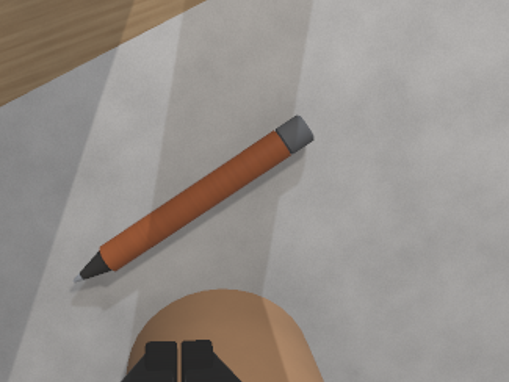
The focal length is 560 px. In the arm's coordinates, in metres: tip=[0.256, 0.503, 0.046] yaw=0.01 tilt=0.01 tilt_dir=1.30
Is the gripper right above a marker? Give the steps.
Marker: pixel (199, 198)
Going straight down, the gripper lands at: (176, 227)
Error right in the picture ≈ 0.010 m
Error up in the picture ≈ 0.018 m
Picture right, in the arm's axes = (cos(yaw), sin(yaw)) = (cos(0.01), sin(0.01)) = (1.000, 0.010)
Picture up, in the arm's axes = (-sin(yaw), cos(yaw)) = (-0.010, 1.000)
Move = error right × picture right + error up × picture up = 0.010 × (1.000, 0.010) + 0.018 × (-0.010, 1.000) = (0.010, 0.018) m
Goal = tip + move = (0.256, 0.503) + (0.010, 0.018) = (0.266, 0.521) m
Length of the move = √(0.010² + 0.018²) = 0.021 m
Lined up (within 0.02 m)? 0.021 ≥ 0.02, so no
